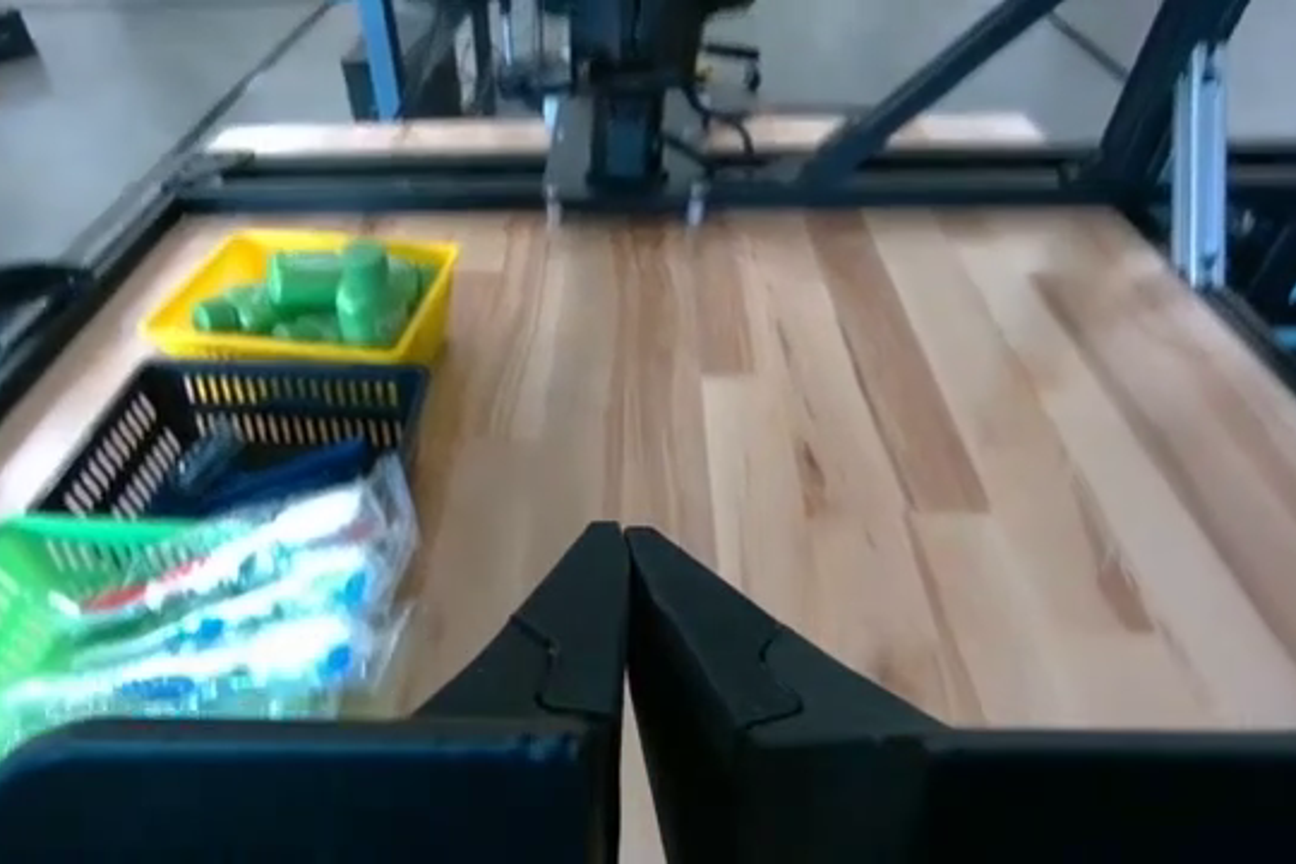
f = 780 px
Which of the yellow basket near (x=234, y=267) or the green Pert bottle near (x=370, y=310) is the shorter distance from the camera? the green Pert bottle
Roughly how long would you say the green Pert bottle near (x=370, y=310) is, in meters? 0.053 m
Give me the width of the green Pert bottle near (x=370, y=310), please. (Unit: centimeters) 3.0 cm
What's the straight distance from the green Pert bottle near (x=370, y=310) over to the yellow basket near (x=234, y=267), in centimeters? 14.7 cm
